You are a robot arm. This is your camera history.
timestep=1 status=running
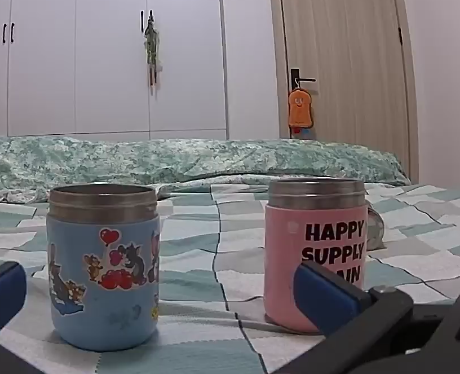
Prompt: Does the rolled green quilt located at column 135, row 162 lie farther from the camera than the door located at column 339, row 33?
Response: No

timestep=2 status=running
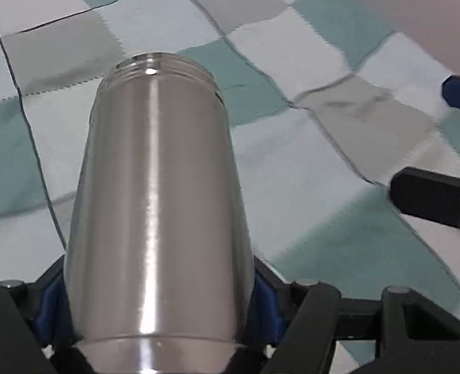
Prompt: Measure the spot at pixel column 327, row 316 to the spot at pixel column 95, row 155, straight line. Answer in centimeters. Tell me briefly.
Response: Roughly 8.5 cm in a straight line.

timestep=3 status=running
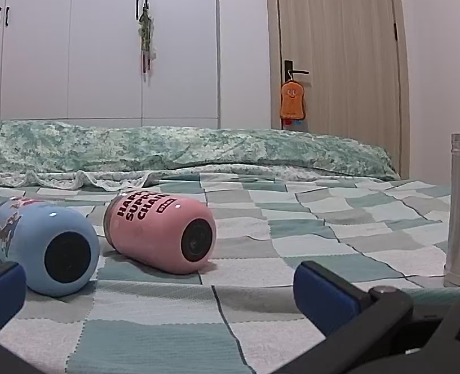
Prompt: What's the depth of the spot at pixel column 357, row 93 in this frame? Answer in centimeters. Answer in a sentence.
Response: The camera is 246.5 cm from the spot at pixel column 357, row 93.

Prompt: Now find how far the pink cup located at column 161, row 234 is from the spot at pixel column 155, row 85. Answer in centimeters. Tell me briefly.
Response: Around 201.6 cm, point to point.

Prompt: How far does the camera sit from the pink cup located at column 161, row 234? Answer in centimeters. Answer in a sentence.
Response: Its depth is about 41.6 cm.

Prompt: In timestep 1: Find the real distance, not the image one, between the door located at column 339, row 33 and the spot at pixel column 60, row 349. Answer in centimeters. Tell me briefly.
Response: Somewhere around 252.6 cm.

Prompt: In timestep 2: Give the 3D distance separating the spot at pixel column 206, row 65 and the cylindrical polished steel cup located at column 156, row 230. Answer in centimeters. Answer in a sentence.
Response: It's about 26.9 cm.

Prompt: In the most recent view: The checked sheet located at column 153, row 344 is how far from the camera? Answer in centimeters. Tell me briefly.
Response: Looks like 25.7 cm.

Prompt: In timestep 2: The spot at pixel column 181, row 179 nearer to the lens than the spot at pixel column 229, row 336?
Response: No

